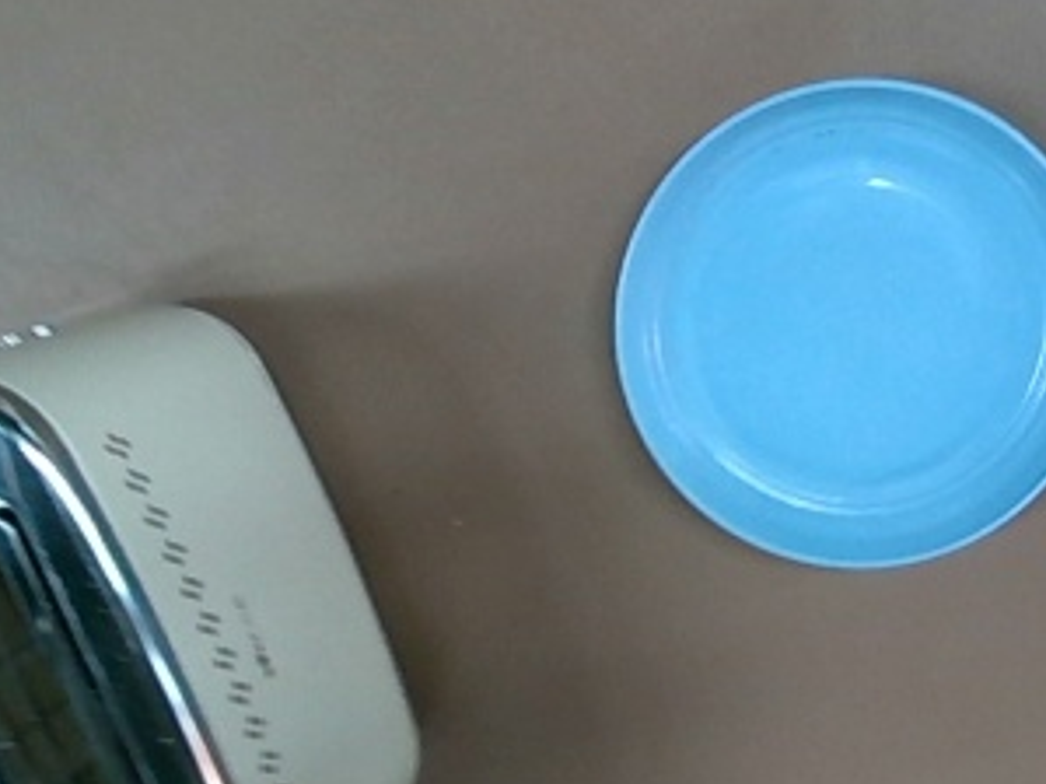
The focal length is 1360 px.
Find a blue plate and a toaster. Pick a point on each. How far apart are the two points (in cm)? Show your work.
Blue plate: pixel (865, 288), depth ≈ 55.8 cm
Toaster: pixel (8, 603), depth ≈ 42.2 cm
Offset in the image plane ≈ 30.3 cm
Depth offset = 55.8 - 42.2 = 13.6 cm
Straight-line distance = sqrt(offset in the image plane^2 + depth offset^2) = sqrt(30.3^2 + 13.6^2) = 33.2 cm
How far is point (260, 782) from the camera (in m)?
0.453
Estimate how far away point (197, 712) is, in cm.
43.1
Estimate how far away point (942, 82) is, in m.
0.548
